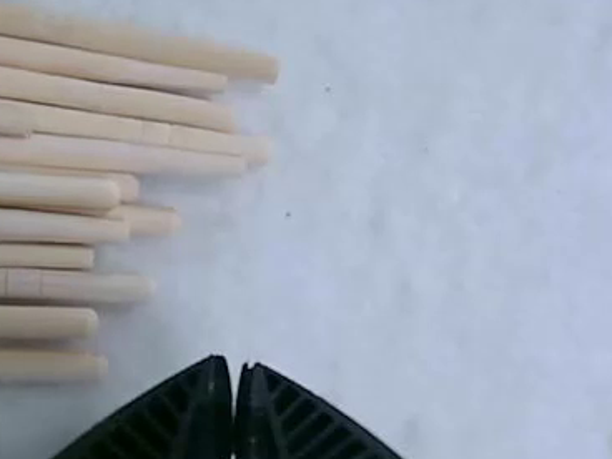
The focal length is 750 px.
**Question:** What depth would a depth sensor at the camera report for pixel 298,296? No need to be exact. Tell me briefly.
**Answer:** Pixel 298,296 is at a depth of 16 cm.

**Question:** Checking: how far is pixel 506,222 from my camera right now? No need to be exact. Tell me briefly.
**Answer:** In this image, the depth of pixel 506,222 is roughly 18 cm.

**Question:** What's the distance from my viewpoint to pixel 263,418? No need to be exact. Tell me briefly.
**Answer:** Pixel 263,418 sits 11 cm from the camera.

